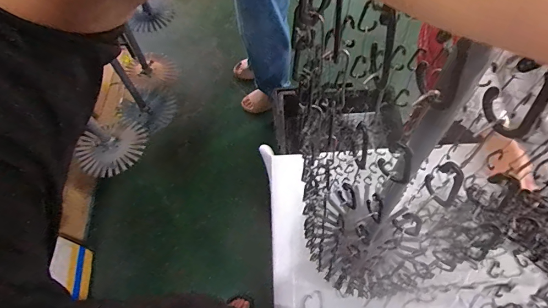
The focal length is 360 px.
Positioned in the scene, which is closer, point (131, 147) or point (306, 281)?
point (306, 281)

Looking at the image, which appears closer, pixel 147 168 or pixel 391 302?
pixel 391 302

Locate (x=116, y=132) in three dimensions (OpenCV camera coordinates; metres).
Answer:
(-0.486, -0.067, 1.105)

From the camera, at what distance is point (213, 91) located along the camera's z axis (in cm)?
175.2

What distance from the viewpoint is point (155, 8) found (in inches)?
56.83

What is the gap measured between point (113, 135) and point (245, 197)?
0.728 meters

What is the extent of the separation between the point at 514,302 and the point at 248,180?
3.764ft

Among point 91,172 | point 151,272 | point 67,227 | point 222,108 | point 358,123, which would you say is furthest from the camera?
point 222,108

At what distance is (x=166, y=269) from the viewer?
1.571 metres

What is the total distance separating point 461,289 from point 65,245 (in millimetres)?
1230

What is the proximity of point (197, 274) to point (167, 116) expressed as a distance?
0.746m

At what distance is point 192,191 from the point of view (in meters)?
1.650

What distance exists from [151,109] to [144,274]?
74.8 cm

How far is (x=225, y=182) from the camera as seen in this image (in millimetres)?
1665

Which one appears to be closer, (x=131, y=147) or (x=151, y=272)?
(x=131, y=147)

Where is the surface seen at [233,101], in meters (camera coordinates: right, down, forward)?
(-0.195, -0.254, 1.730)

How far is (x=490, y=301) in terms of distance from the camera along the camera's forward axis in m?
0.722

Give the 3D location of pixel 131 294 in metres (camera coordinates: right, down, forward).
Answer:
(-0.619, 0.610, 1.554)

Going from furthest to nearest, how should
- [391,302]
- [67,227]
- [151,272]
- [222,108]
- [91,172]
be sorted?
[222,108] > [151,272] > [67,227] > [91,172] > [391,302]

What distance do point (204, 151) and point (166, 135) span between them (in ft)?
0.630

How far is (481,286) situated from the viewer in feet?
2.413

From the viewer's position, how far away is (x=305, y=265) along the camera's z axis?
2.503ft

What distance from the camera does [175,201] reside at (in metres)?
1.633
